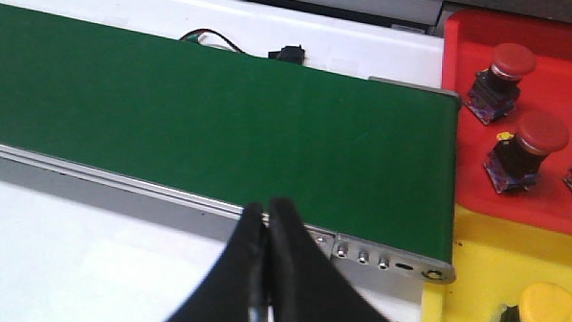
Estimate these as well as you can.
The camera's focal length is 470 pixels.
(1) Compared with the red button at (543, 130), does the yellow button at (545, 303) have more room between it and the photo's top edge?
Solution: yes
(2) If the picture loses rows of pixels from its bottom, does the red button at (543, 130) outlast the yellow button at (545, 303)?
Solution: yes
